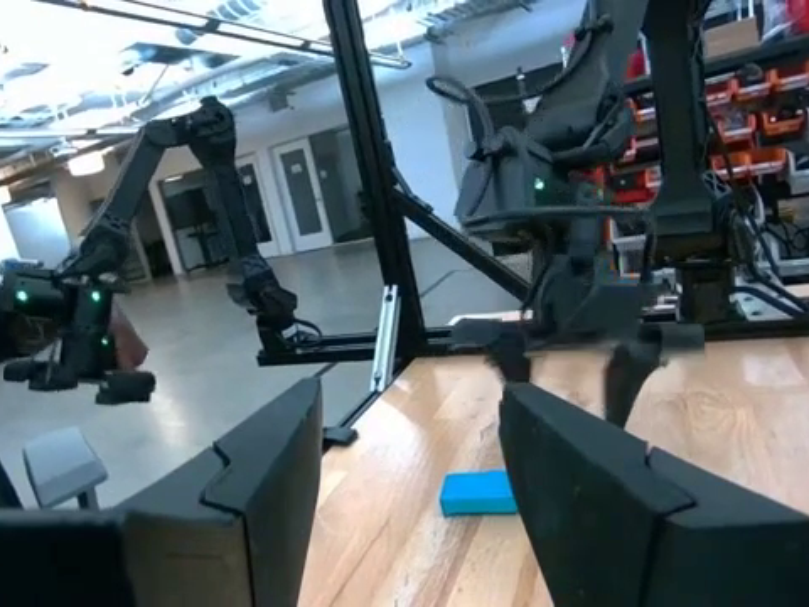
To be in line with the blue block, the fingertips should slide 8 centimetres right.
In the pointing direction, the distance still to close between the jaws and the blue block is 23 centimetres.
